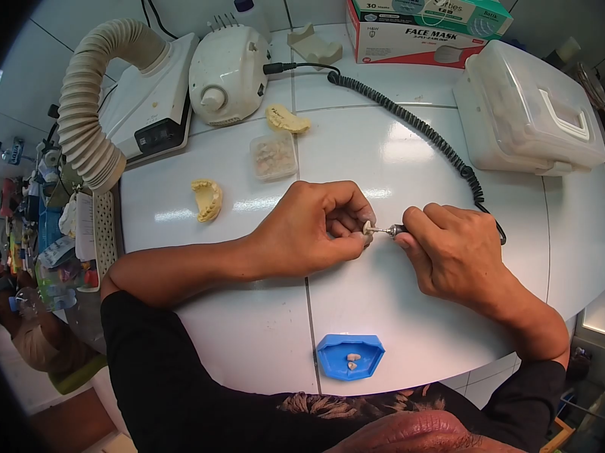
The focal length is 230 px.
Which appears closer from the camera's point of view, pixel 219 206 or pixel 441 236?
pixel 441 236

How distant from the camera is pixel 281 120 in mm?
272

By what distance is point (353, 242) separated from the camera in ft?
0.73

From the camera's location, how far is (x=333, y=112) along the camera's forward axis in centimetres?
27.8

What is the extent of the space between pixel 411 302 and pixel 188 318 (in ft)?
1.04

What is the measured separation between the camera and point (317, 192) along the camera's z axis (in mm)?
201

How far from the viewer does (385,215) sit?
26.1 centimetres

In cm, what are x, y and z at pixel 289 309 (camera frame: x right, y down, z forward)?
(-1.7, 10.3, 27.7)

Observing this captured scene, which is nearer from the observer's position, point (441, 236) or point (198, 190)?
point (441, 236)

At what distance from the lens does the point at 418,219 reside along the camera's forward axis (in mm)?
203

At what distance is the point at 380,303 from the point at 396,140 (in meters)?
0.20

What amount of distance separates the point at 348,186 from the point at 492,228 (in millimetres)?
161

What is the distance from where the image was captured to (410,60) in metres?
0.25

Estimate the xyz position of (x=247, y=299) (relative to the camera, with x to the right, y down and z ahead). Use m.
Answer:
(-0.073, 0.096, 0.287)

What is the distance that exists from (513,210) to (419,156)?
0.553 feet

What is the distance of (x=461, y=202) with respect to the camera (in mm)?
246

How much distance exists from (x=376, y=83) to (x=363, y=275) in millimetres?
263

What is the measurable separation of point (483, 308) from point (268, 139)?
0.33 meters

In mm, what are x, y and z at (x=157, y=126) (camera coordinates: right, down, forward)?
(-204, -133, 252)

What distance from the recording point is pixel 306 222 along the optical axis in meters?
0.20
